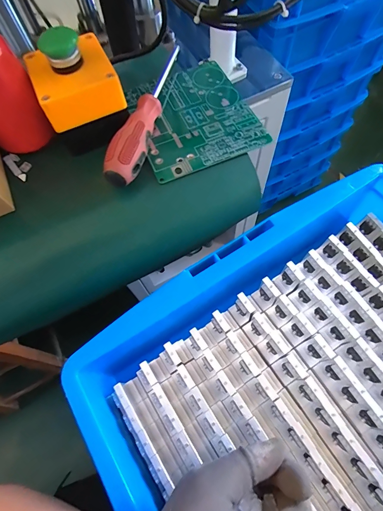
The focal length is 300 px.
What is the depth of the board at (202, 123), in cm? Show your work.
Edges: (147, 158), (257, 117)
True size across the view ≈ 12.7 cm
Size in pixels = √((257 − 147)² + (158 − 117)²) = 117 px
Depth = focal length × true size / size in pixels = 300 × 12.7 / 117 = 32.6 cm
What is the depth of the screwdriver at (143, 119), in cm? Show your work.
Edges: (177, 44), (112, 183)
True size across the view ≈ 15.6 cm
Size in pixels = √((177 − 112)² + (183 − 44)²) = 153 px
Depth = focal length × true size / size in pixels = 300 × 15.6 / 153 = 30.6 cm
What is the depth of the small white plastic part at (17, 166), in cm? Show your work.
Edges: (2, 157), (27, 173)
True size across the view ≈ 3.0 cm
Size in pixels = √((27 − 2)² + (173 − 157)²) = 30 px
Depth = focal length × true size / size in pixels = 300 × 3.0 / 30 = 30.0 cm
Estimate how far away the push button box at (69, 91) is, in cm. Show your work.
Edges: (45, 30), (108, 142)
True size across the view ≈ 12.0 cm
Size in pixels = √((108 − 45)² + (142 − 30)²) = 129 px
Depth = focal length × true size / size in pixels = 300 × 12.0 / 129 = 27.9 cm
